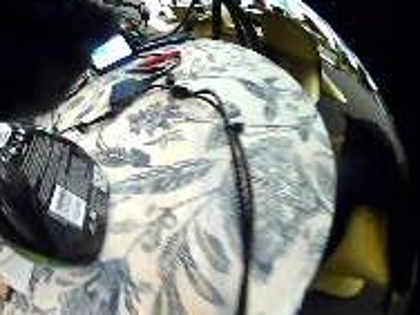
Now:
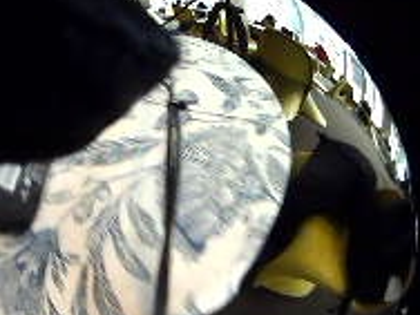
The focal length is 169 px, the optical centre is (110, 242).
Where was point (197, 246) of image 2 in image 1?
[266, 268]
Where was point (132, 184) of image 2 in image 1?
[196, 209]
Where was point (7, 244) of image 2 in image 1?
[75, 274]
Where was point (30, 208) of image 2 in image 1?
[97, 240]
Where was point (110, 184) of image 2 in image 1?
[174, 211]
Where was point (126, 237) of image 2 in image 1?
[197, 264]
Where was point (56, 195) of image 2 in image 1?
[122, 224]
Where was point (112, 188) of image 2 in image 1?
[177, 215]
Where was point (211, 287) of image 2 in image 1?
[279, 306]
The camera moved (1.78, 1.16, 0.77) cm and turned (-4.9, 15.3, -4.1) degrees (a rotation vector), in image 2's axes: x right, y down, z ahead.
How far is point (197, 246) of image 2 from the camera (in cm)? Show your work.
In image 1: (266, 268)
Lens distortion: too large to triangulate
Depth by eye ≈ 9.8 cm
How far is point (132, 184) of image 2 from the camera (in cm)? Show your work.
In image 1: (196, 209)
Lens distortion: too large to triangulate
Depth by eye ≈ 12.2 cm
